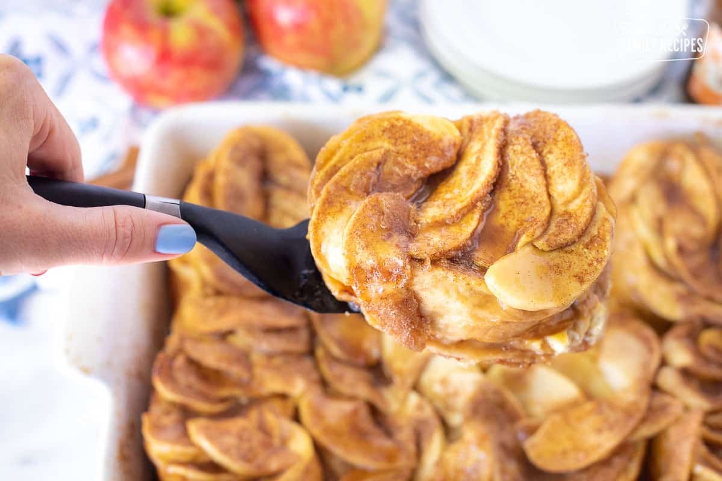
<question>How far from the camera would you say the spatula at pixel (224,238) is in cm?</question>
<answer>Around 33.8 cm.</answer>
